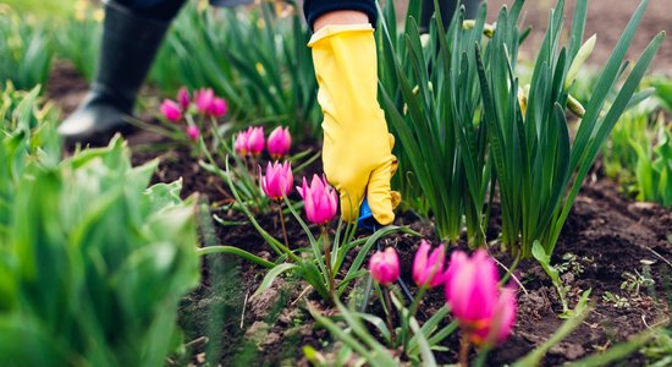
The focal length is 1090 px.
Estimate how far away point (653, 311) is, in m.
1.397
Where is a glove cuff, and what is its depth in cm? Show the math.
Position in the image: (337, 31)
Endpoints: (310, 37), (370, 25)
Size in the image = sqrt((370 - 310)^2 + (37 - 25)^2) = 61 px
Real size: about 8.1 cm
Depth = focal length * real size / size in the image = 1090 * 8.1 / 61 = 144.7 cm
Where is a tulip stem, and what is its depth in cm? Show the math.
Position in the image: (329, 263)
Endpoints: (324, 225), (332, 302)
Size in the image = sqrt((332 - 324)^2 + (302 - 225)^2) = 77 px
Real size: about 9.4 cm
Depth = focal length * real size / size in the image = 1090 * 9.4 / 77 = 133.1 cm
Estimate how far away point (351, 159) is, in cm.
144.2
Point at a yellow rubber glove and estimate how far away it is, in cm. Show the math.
Position in the image: (354, 119)
Endpoints: (337, 26), (379, 222)
Size in the image = sqrt((379 - 337)^2 + (222 - 26)^2) = 200 px
Real size: about 26.5 cm
Depth = focal length * real size / size in the image = 1090 * 26.5 / 200 = 144.4 cm
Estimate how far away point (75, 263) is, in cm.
99.8
